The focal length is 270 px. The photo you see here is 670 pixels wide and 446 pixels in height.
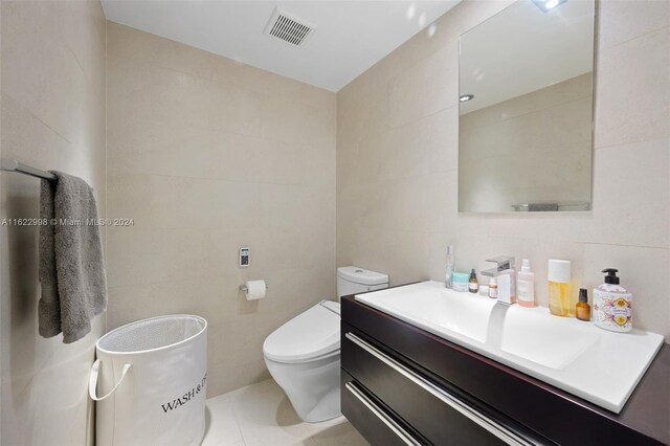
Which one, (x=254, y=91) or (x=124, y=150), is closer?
(x=124, y=150)

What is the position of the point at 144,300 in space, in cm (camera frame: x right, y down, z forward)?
(-105, 43, 149)

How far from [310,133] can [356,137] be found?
360 millimetres

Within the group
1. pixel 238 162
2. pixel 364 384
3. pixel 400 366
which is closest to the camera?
pixel 400 366

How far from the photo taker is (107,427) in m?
1.15

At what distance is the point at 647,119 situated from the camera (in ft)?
2.57

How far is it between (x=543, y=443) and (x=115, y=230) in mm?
1856

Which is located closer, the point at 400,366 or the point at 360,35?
the point at 400,366

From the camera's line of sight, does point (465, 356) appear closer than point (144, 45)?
Yes

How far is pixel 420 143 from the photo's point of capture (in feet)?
4.80

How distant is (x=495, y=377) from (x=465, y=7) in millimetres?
1501

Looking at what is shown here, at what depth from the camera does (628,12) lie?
2.68ft

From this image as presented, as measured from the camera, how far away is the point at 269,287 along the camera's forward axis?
6.14 feet

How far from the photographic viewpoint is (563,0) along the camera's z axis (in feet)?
3.14

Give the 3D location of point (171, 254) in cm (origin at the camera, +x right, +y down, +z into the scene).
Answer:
(-94, 18, 156)

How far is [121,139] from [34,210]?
0.92 m

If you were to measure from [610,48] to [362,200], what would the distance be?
1.29 meters

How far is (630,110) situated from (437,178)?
683mm

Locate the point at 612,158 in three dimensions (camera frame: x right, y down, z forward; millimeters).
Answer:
(867, -201, 847)

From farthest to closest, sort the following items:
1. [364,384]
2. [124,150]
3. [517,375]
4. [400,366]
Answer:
[124,150] → [364,384] → [400,366] → [517,375]

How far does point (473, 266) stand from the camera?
1.22 metres

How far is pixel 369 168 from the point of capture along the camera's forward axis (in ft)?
6.00

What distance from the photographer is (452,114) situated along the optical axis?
1301 mm
